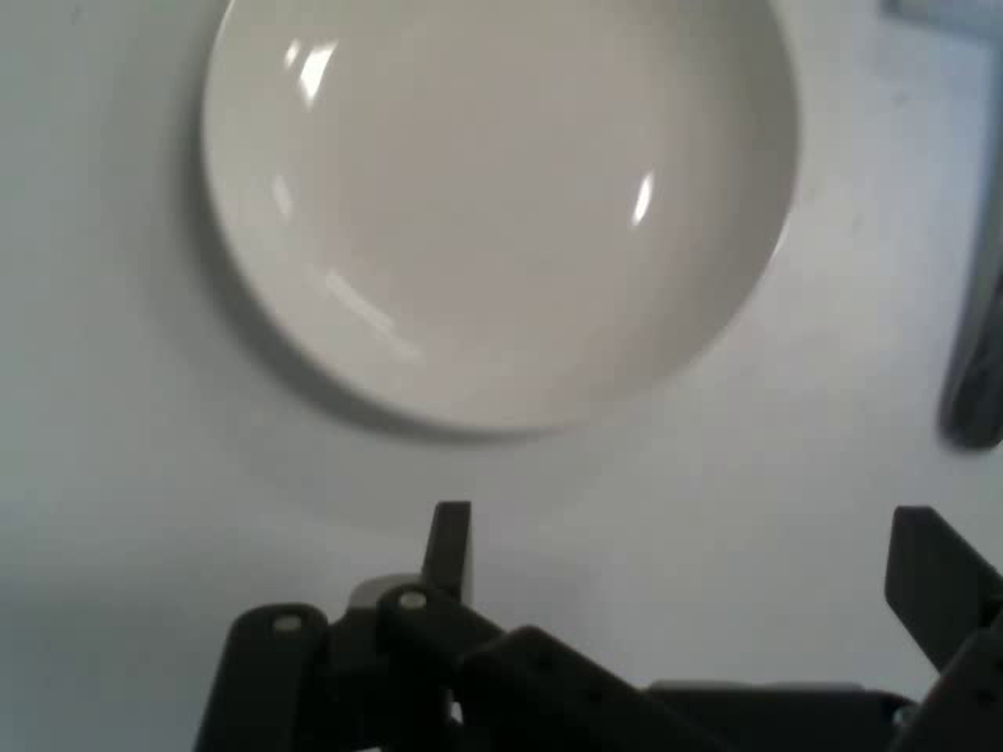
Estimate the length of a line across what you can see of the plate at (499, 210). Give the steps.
Physical size ≈ 17.2 cm
Opposite edges: (217, 215), (785, 215)
Size in the image = 785 − 217 = 568 px
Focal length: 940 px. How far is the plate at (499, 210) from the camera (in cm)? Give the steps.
Distance from the camera = focal length × physical size / size in the image = 940 × 17.2 / 568 = 28.5 cm
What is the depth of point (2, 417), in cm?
29.4
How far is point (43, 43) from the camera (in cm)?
30.0
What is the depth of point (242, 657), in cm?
11.5
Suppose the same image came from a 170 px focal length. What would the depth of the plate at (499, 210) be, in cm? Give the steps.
Distance from the camera = focal length × physical size / size in the image = 170 × 17.2 / 568 = 5.1 cm
